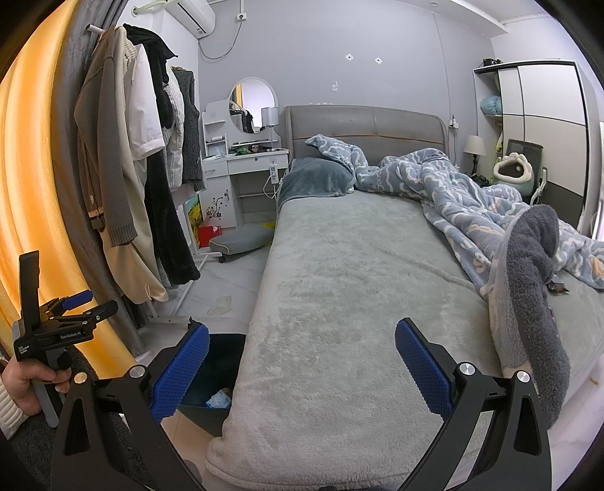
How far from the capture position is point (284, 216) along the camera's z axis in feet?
3.045

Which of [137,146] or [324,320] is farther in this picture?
[137,146]

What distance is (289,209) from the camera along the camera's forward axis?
100.0 cm

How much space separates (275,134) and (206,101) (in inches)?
30.09

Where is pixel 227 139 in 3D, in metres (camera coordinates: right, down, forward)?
(-0.660, -1.019, 1.812)

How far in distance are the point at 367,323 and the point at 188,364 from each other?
1.019 ft

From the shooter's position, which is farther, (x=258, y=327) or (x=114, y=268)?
(x=114, y=268)

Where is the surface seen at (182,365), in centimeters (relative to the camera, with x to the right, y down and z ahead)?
(-4.9, 4.5, 7.8)

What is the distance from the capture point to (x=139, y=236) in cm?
60.0

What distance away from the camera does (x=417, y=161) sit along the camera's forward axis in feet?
5.210

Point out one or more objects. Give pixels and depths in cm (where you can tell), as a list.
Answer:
- small dark wrapper [558,287]
- bin [213,382]: 61.3 cm

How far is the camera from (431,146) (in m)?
1.728

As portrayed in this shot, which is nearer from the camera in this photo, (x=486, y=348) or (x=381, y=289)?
(x=486, y=348)

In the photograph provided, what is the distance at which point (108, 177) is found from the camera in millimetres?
415

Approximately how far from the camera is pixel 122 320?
67.9 cm

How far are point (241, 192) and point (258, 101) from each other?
2.824 ft

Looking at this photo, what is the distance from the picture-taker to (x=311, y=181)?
120.9cm

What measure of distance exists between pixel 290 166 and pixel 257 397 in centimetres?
172.4
